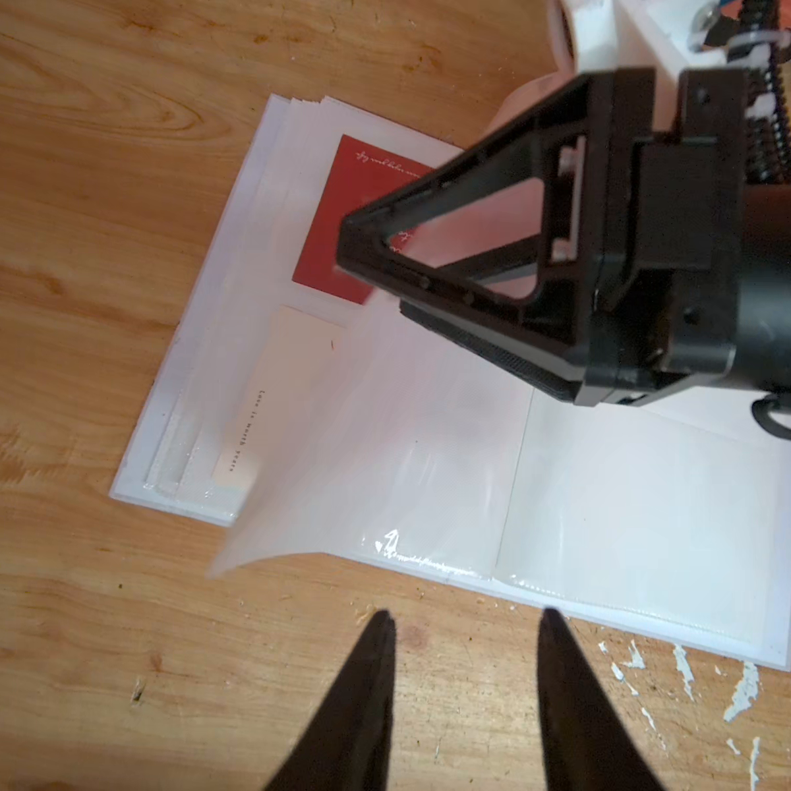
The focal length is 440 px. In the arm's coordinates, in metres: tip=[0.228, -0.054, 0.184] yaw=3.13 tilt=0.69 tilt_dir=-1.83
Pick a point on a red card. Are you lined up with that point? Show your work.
Red card: at (367, 171)
Spot straight below the gripper: (403, 539)
Error right in the picture ≈ -0.028 m
Error up in the picture ≈ 0.220 m
Picture right, in the arm's axes = (cos(yaw), sin(yaw)) = (cos(3.13), sin(3.13)) = (-1.000, 0.012)
Picture up, in the arm's axes = (-sin(yaw), cos(yaw)) = (-0.012, -1.000)
Move = error right * picture right + error up * picture up = -0.028 * (-1.000, 0.012) + 0.220 * (-0.012, -1.000) = (0.025, -0.220) m
Target = tip + move = (0.228, -0.054) + (0.025, -0.220) = (0.253, -0.274) m
Distance to move = sqrt(0.025^2 + (-0.220)^2) = 0.221 m
Lined up (within 0.02 m)? 0.221 >= 0.02, so no
